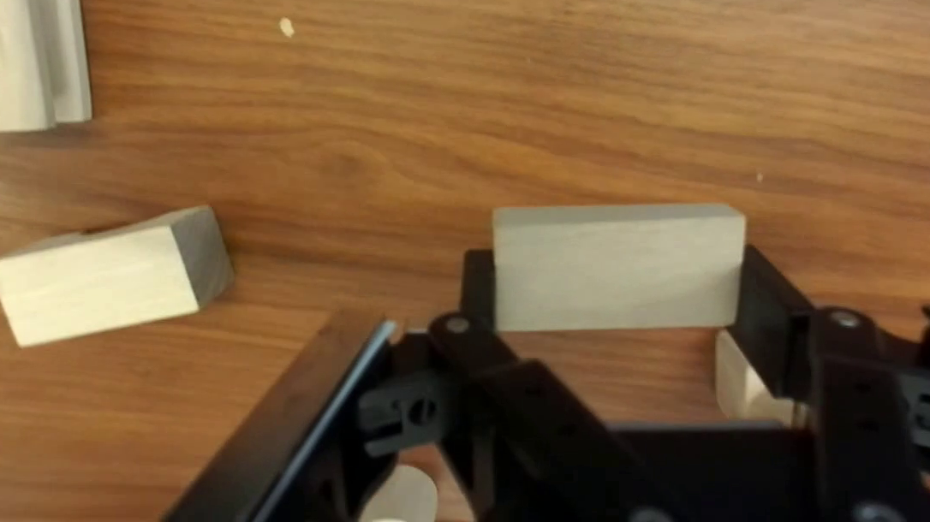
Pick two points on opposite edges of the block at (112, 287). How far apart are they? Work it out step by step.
Actual size ≈ 3.2 cm
Edges: (101, 232), (121, 327)
Apparent size = √((121 - 101)² + (327 - 232)²) = 97 px
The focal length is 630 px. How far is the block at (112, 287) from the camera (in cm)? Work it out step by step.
Distance from the camera = focal length · actual size / apparent size = 630 · 3.2 / 97 = 20.8 cm
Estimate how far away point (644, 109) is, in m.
0.22
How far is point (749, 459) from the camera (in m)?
0.09
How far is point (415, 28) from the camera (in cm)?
21.2
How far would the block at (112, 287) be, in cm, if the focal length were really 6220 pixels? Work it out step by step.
Distance from the camera = focal length · actual size / apparent size = 6220 · 3.2 / 97 = 205.2 cm
